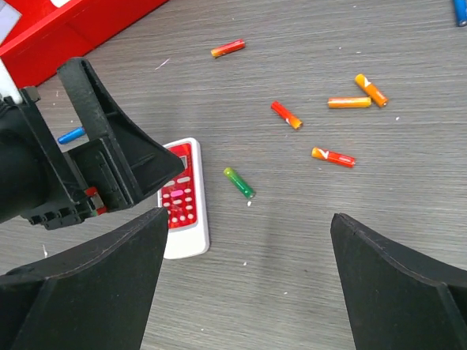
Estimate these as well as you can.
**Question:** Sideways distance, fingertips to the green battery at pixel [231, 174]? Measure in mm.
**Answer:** left by 23

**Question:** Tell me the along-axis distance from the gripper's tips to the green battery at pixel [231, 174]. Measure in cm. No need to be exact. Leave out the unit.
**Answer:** 14

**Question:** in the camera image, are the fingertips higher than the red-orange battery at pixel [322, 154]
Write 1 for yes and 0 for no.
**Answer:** 0

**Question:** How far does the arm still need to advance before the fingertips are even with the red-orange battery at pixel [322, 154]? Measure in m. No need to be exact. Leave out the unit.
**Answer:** 0.14

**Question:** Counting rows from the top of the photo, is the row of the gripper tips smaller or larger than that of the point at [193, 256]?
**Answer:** smaller

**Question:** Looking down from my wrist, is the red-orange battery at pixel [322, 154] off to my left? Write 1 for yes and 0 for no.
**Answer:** 0

